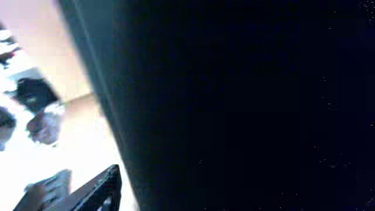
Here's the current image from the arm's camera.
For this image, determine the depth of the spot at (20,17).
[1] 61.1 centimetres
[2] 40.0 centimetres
[1] 61.1 centimetres
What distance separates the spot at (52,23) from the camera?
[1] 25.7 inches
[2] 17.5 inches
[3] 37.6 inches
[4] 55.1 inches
[1] 25.7 inches
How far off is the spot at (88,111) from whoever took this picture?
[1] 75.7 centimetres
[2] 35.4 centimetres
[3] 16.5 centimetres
[1] 75.7 centimetres
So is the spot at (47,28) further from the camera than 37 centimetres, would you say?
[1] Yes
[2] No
[1] Yes
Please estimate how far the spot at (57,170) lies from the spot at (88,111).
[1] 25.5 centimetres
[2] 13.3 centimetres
[1] 25.5 centimetres
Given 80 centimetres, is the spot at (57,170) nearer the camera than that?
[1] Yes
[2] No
[1] Yes
